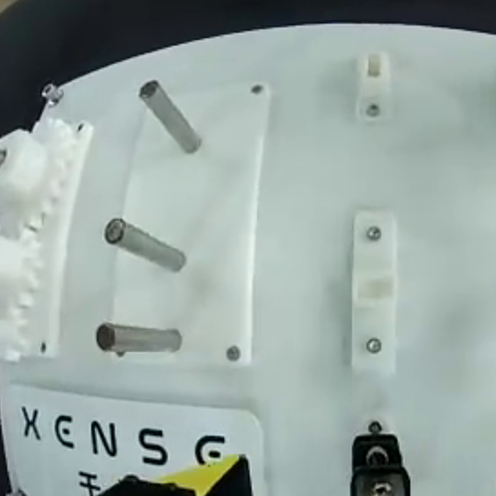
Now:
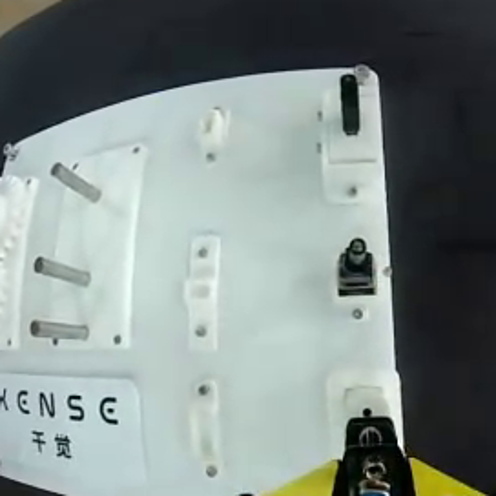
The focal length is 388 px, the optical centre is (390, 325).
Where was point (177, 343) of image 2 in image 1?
[326, 362]
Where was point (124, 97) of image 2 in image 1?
[219, 35]
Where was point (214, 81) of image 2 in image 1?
[352, 26]
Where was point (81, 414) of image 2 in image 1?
[162, 457]
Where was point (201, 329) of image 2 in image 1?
[373, 342]
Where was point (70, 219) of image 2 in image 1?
[148, 176]
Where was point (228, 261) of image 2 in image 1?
[405, 250]
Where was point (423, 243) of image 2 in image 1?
out of view
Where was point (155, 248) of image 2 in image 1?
[291, 225]
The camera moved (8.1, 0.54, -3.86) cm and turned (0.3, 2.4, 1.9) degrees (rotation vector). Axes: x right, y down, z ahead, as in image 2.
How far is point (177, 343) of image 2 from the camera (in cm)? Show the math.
In image 1: (326, 362)
Lens distortion: too large to triangulate
Depth by eye ~ 17.4 cm
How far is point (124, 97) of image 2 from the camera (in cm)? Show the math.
In image 1: (219, 35)
Lens distortion: too large to triangulate
Depth by eye ~ 18.6 cm
